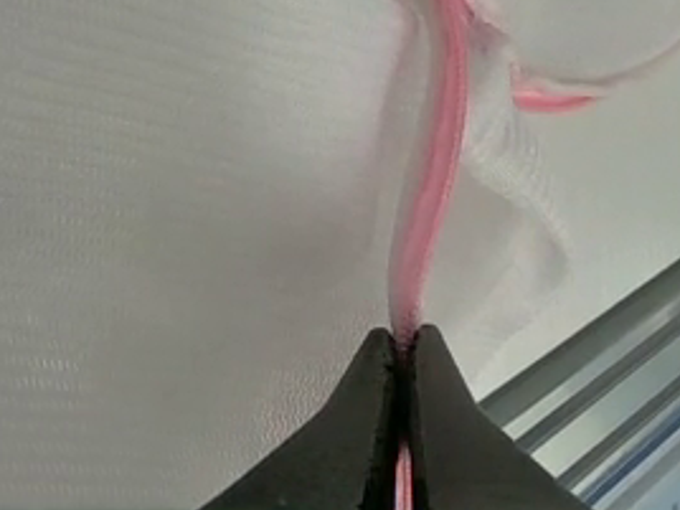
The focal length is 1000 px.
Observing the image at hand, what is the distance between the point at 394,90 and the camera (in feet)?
0.766

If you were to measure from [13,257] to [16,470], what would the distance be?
0.045 metres

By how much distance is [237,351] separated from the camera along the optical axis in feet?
0.751

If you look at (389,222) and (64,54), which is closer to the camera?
(64,54)

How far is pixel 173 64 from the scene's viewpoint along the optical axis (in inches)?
7.81

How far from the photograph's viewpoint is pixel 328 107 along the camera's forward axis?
224 millimetres

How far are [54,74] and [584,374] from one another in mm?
225

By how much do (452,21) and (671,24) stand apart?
115 millimetres

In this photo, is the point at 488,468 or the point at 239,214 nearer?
the point at 488,468

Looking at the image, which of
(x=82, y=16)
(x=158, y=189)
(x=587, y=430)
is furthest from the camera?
(x=587, y=430)

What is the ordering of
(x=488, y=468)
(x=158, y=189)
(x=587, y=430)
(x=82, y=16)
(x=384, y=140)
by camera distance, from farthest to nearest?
(x=587, y=430), (x=384, y=140), (x=158, y=189), (x=82, y=16), (x=488, y=468)

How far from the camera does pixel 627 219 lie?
0.335 metres

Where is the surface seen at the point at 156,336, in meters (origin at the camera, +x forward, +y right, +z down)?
(0.215, -0.039, 0.017)

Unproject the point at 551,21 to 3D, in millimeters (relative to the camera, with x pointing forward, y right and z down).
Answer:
(279, 61, -67)

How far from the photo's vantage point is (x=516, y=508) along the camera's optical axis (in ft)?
0.272

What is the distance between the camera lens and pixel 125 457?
22.0cm

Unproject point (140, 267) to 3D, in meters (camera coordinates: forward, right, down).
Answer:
(0.208, -0.041, 0.002)

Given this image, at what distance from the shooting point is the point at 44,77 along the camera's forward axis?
7.22 inches

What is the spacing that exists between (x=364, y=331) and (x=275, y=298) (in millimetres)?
29

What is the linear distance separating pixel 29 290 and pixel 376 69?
0.091 m

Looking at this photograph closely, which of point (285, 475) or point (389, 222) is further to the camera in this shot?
point (389, 222)

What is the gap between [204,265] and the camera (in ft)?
0.711
